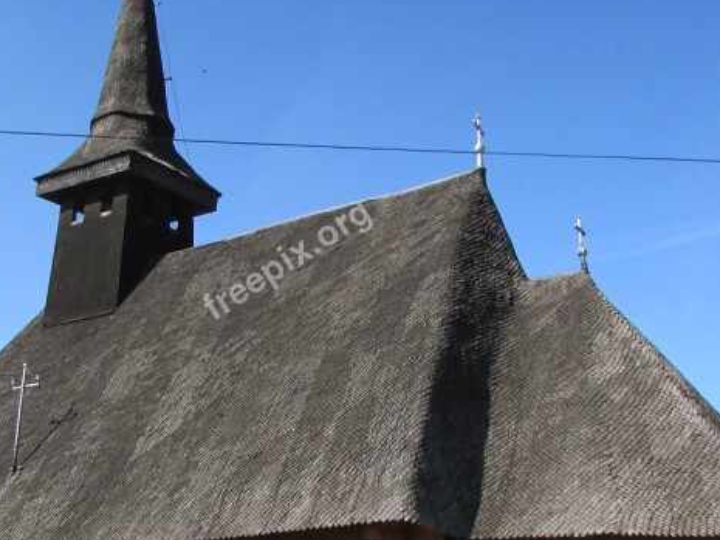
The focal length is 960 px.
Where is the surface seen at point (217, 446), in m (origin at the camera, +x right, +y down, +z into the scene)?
(-2.05, 2.54, 13.58)

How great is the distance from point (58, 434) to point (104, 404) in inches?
37.1

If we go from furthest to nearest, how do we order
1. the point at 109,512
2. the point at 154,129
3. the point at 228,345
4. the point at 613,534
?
the point at 154,129
the point at 228,345
the point at 109,512
the point at 613,534

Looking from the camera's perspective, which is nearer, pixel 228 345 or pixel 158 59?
pixel 228 345

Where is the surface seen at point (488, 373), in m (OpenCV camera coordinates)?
(1.82, 1.48, 13.56)

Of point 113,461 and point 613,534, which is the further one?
point 113,461

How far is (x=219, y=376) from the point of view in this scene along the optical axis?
50.6 ft

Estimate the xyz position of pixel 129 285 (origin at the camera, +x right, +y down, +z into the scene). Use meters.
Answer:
(-4.97, 0.34, 20.46)

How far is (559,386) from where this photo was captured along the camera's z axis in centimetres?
1289

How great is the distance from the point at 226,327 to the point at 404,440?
243 inches

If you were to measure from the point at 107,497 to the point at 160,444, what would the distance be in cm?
113

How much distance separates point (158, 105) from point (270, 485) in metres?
12.9

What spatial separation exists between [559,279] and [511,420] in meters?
3.05

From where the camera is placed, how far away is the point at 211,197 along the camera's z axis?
2222 centimetres

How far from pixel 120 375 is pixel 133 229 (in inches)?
177

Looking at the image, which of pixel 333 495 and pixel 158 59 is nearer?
pixel 333 495

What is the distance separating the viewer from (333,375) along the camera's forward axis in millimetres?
13808

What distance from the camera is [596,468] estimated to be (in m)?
11.4

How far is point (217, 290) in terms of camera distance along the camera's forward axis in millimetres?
18512

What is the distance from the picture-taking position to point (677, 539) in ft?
35.9

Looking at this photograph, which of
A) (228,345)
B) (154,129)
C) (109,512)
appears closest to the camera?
(109,512)

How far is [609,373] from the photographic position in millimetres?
12732

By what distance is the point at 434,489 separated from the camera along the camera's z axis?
36.8 feet
